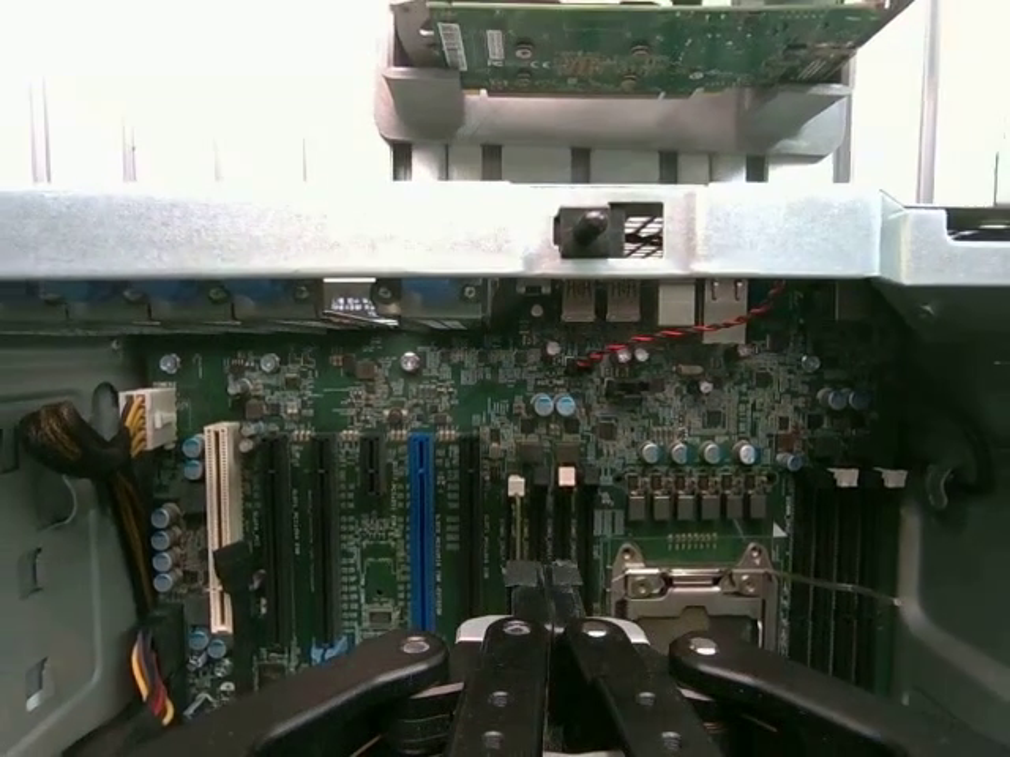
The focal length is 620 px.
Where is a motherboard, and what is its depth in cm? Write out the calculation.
Pixel: (387, 464)
Opposite edges: (154, 524), (893, 445)
Apparent size = sqrt((893 - 154)^2 + (524 - 445)^2) = 743 px
Real size ≈ 31.8 cm
Depth = focal length * real size / apparent size = 620 * 31.8 / 743 = 26.5 cm
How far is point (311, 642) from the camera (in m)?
0.27
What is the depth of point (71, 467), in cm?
19.8
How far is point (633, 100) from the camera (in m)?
0.27
